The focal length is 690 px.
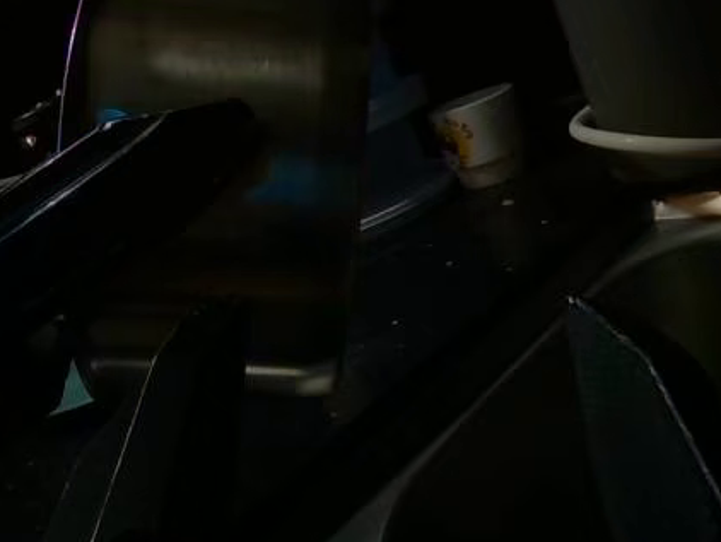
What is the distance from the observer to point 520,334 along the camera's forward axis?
0.41 metres

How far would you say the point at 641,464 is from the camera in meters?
0.08

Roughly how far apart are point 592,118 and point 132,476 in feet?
1.67

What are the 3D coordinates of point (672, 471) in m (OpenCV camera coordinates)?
(0.033, 0.021, 0.077)

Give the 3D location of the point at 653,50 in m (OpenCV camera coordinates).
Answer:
(0.191, -0.145, 0.450)

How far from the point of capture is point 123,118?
0.535ft

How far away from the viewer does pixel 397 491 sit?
1.100 feet

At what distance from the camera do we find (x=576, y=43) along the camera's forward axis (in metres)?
0.49

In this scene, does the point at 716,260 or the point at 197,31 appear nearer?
the point at 197,31

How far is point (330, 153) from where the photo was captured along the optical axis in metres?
0.18

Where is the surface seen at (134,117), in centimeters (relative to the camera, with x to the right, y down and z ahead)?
(-5.4, -3.7, 16.4)

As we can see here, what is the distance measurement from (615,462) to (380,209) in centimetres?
55.6

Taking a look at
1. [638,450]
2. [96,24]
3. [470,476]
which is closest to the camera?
[638,450]

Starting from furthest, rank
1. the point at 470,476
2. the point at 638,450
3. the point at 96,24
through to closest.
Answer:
the point at 470,476 > the point at 96,24 > the point at 638,450

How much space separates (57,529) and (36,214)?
0.09 m

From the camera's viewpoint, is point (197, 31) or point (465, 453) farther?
point (465, 453)

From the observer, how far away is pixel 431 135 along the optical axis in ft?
2.20

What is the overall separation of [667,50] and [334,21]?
1.135 feet

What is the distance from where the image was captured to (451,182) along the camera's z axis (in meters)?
0.67

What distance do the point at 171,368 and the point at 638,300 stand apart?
425mm

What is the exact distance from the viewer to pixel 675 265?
0.46m

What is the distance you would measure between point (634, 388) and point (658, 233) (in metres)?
0.42
